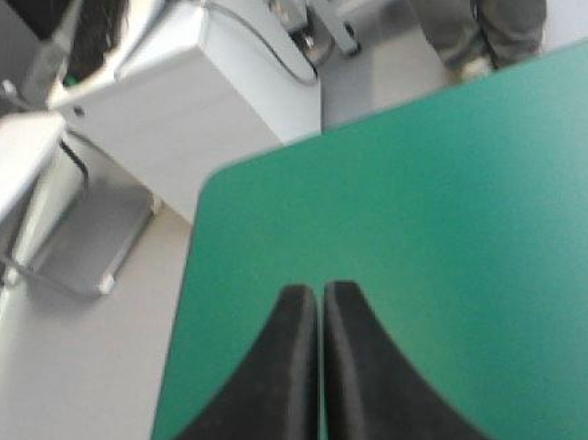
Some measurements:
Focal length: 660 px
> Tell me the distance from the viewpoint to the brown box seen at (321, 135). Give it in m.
Not in frame
> Does this frame include the teal-green cover? Answer yes or no.
Yes
> Distance, the spot at pixel (318, 348) to the spot at pixel (516, 56) in m?
1.60
